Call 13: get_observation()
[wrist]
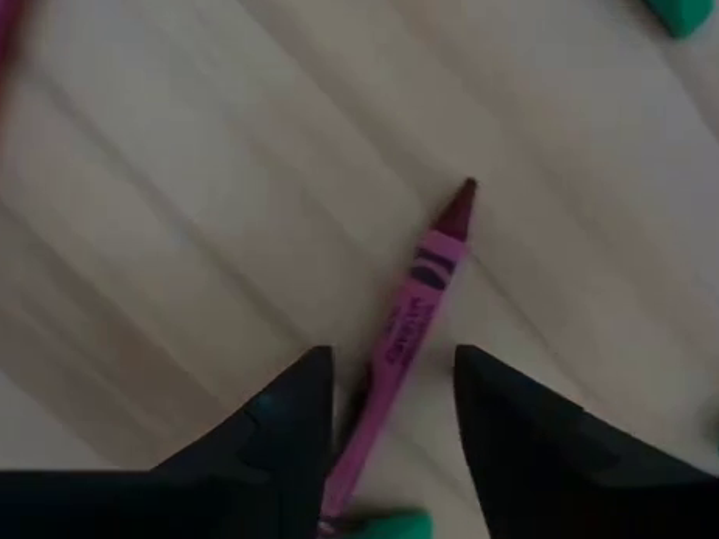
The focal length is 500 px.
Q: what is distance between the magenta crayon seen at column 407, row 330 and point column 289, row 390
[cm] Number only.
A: 3.3
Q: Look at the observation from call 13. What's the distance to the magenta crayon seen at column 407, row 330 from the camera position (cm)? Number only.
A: 10.3
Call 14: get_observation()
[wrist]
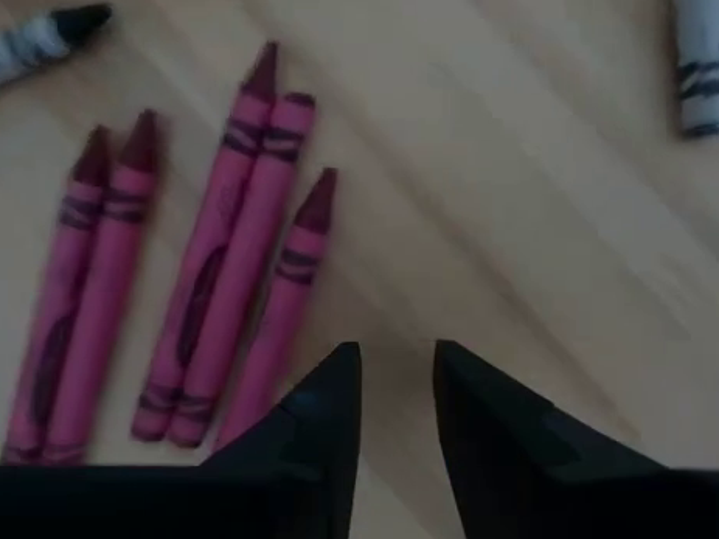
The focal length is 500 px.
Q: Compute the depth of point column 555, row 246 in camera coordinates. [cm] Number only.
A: 10.8
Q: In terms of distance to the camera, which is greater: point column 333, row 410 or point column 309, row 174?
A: point column 309, row 174
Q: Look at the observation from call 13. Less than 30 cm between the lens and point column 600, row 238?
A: yes
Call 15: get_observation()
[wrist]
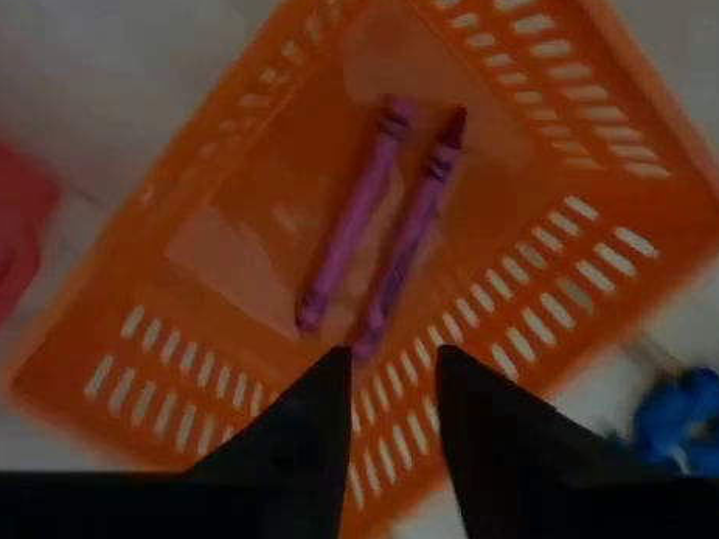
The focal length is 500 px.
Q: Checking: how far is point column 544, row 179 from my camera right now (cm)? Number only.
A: 16.7
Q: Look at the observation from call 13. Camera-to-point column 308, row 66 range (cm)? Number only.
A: 9.6
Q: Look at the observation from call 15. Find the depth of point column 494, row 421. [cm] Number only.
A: 7.4
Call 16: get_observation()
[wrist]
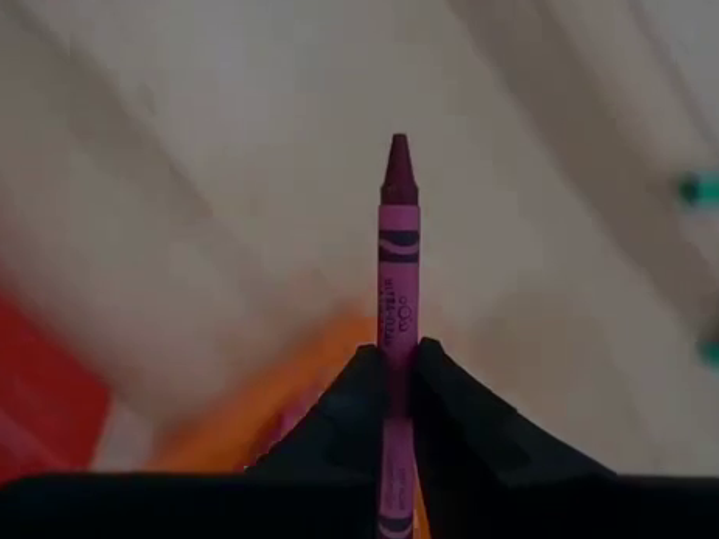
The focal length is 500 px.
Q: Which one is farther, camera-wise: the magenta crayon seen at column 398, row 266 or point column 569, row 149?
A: point column 569, row 149
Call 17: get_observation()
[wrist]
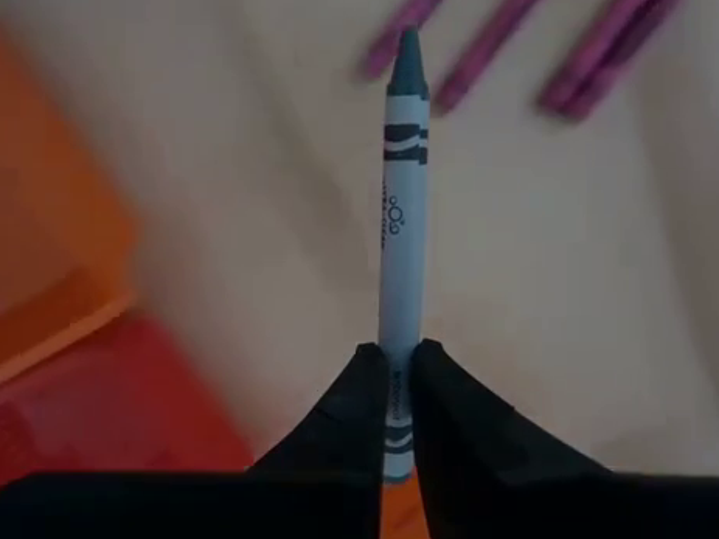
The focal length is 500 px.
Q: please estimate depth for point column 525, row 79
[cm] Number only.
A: 17.8
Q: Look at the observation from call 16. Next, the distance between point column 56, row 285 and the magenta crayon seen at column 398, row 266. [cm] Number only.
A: 16.6
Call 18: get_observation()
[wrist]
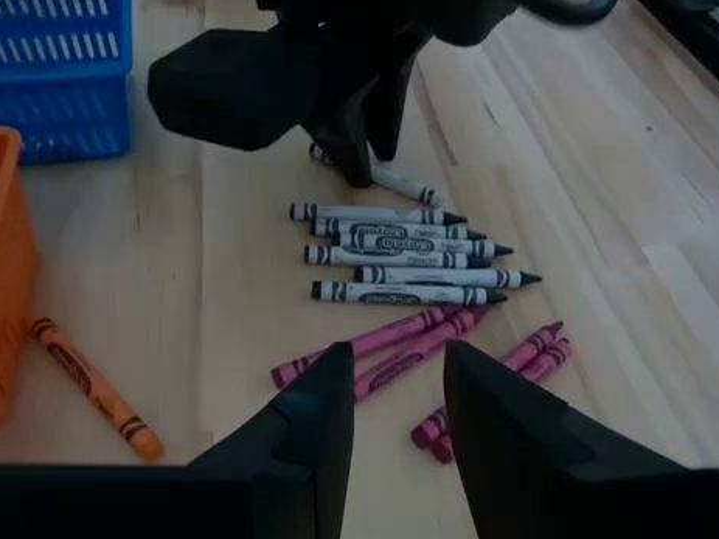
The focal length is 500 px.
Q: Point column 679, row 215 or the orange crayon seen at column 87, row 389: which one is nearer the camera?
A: orange crayon seen at column 87, row 389
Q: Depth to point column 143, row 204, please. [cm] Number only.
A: 25.6
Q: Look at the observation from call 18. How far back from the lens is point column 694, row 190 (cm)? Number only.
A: 31.4
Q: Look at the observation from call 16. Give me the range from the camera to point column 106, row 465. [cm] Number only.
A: 22.6
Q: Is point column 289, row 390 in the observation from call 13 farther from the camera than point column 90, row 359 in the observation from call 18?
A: no
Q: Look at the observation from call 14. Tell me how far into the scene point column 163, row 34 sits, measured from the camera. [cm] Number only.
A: 10.9
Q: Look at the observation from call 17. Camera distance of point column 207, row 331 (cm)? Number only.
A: 21.0
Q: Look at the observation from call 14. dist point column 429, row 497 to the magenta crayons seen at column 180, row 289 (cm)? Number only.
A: 7.4
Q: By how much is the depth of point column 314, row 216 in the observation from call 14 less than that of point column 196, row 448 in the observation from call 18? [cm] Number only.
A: 7.8
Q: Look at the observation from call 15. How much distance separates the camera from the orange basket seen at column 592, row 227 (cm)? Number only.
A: 15.0
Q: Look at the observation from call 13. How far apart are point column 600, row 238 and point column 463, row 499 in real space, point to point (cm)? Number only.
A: 6.6
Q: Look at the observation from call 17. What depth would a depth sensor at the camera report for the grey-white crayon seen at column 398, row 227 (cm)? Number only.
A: 9.7
